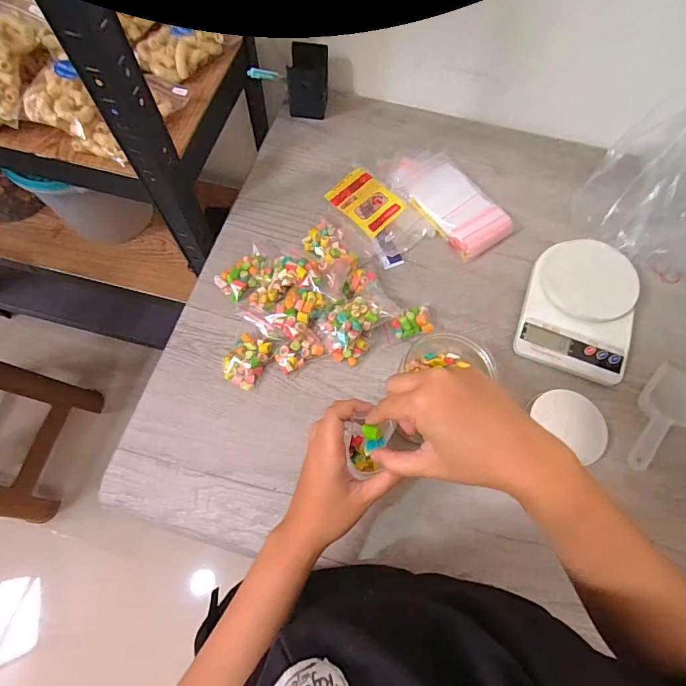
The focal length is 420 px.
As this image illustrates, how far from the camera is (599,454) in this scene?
464 millimetres

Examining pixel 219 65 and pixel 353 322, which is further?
pixel 219 65

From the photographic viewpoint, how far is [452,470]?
261mm

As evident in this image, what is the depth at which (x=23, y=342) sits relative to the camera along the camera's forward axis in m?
1.29

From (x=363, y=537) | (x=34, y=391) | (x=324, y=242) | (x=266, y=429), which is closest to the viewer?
(x=363, y=537)

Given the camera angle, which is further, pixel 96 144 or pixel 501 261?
pixel 501 261

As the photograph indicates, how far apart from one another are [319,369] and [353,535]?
185 millimetres

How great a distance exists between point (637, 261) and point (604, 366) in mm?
185

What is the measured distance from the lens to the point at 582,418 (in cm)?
47.0

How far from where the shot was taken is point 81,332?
1319 mm

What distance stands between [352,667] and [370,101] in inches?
29.20

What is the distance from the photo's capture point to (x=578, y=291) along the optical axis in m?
0.53

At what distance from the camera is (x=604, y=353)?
19.83 inches

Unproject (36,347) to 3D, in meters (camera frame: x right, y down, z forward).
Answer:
(-0.942, 0.015, 1.289)

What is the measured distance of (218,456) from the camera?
0.46 metres

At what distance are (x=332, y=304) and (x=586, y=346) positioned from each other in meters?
0.31

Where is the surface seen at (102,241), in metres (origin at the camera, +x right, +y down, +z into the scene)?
(-0.506, -0.214, 0.882)

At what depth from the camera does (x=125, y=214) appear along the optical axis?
878mm

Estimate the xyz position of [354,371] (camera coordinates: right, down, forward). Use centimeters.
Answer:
(1.4, 3.5, 50.6)

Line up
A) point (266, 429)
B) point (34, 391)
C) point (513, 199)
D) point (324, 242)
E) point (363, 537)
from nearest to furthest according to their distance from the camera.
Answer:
point (363, 537) < point (266, 429) < point (324, 242) < point (513, 199) < point (34, 391)

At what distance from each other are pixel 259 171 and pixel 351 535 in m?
0.51

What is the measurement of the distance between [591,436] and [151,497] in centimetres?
48.6

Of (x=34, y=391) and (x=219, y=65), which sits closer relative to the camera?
(x=219, y=65)
